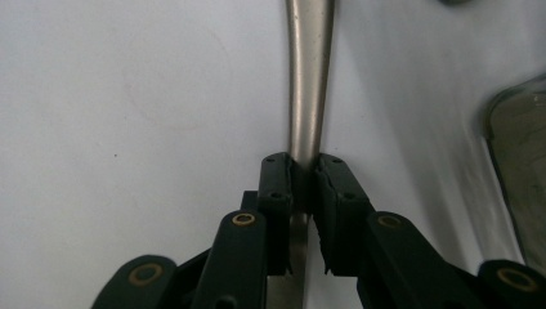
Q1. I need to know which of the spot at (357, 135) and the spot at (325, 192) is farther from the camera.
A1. spot at (357, 135)

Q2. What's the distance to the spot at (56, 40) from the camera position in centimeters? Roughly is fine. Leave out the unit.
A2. 9

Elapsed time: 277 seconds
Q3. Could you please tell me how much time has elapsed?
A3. The elapsed time is 277 seconds.

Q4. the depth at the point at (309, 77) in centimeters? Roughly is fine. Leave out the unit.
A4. 9

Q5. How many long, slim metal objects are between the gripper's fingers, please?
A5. There is one.

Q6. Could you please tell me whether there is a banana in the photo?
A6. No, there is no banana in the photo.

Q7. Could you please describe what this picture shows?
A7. A black two-fingered gripper is closed around a long, slim, silver-grey metal object above a pale surface, with part of a dark-edged item visible at the right.

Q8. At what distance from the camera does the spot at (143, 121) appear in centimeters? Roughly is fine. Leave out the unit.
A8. 10

